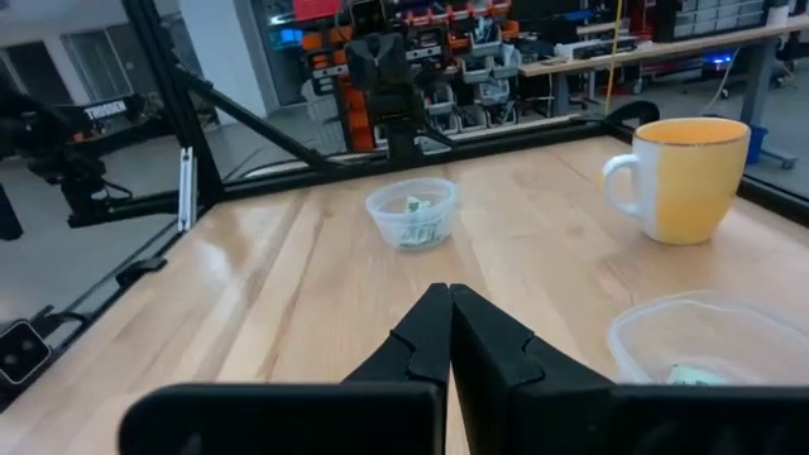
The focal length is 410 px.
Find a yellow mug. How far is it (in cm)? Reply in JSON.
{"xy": [684, 162], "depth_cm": 34.2}
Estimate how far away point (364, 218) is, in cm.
57.5
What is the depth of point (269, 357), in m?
0.348
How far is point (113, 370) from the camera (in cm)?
36.5
